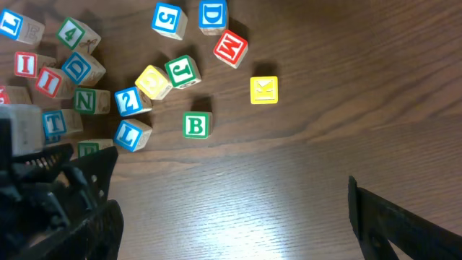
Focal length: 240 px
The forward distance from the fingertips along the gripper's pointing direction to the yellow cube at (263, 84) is seven inches.
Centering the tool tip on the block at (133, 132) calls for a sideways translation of five inches left.
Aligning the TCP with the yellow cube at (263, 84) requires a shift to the right.
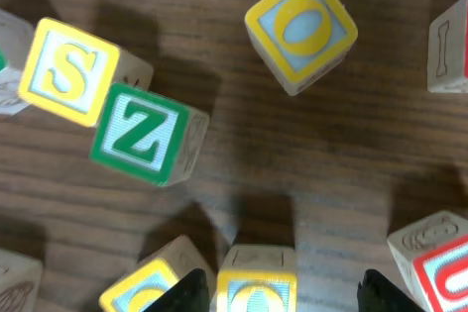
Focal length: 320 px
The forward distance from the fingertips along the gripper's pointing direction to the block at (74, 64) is two inches.
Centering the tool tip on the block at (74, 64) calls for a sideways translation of three inches left.
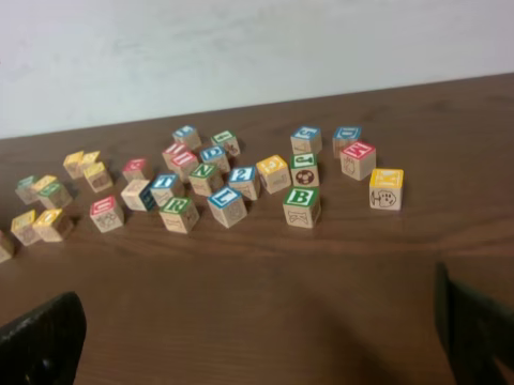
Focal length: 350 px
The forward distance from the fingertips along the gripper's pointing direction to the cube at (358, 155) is twelve inches.
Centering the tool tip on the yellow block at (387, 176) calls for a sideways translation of five inches right.
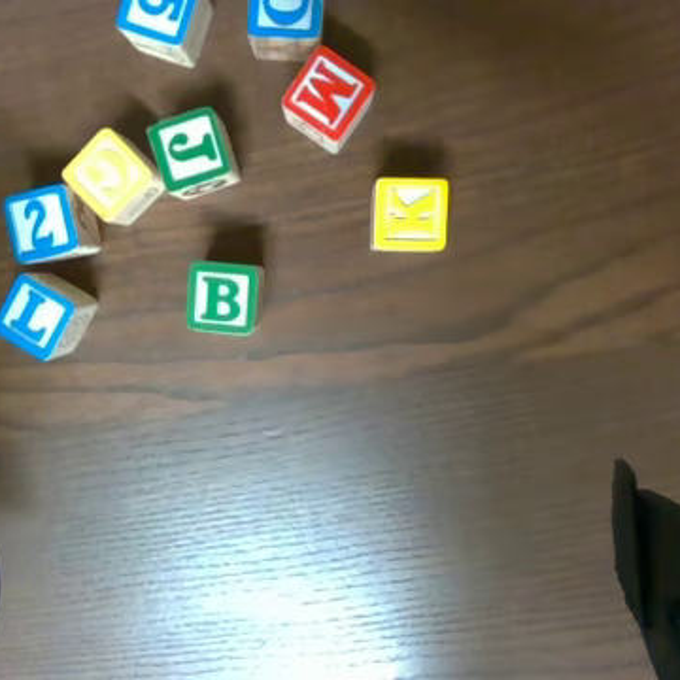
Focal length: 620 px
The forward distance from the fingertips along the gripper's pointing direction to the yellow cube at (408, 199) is seven inches.
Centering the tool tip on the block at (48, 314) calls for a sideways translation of four inches left.
